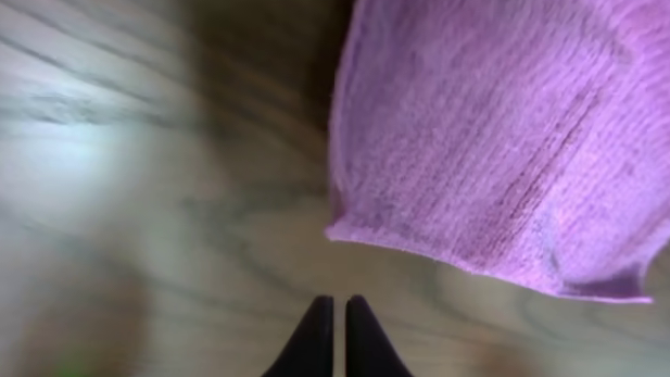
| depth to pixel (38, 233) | 118 millimetres |
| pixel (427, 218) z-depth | 166 millimetres |
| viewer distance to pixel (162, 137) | 114 millimetres |
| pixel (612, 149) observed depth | 183 millimetres |
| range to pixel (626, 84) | 163 millimetres |
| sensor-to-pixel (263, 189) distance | 136 millimetres |
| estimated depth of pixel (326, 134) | 132 millimetres |
